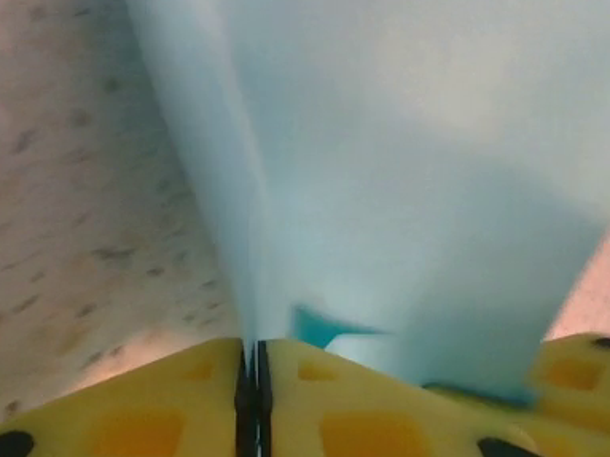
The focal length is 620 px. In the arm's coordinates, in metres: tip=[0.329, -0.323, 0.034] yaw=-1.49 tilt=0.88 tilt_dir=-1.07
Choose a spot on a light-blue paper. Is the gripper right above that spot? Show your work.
Light-blue paper: pixel (432, 2)
Spot straight below the gripper: (167, 327)
Gap right in the image ≈ 0.057 m
Gap up in the image ≈ 0.057 m
Image right, in the arm's axes = (cos(yaw), sin(yaw)) = (cos(-1.49), sin(-1.49)) = (0.081, -0.997)
Image up, in the arm's axes = (-sin(yaw), cos(yaw)) = (0.997, 0.081)
Move = gap right × image right + gap up × image up = 0.057 × (0.081, -0.997) + 0.057 × (0.997, 0.081) = (0.061, -0.052) m
Target = tip + move = (0.329, -0.323) + (0.061, -0.052) = (0.390, -0.375) m
Distance to move = √(0.061² + (-0.052)²) = 0.080 m
Lined up (within 0.02 m)? 0.080 ≥ 0.02, so no
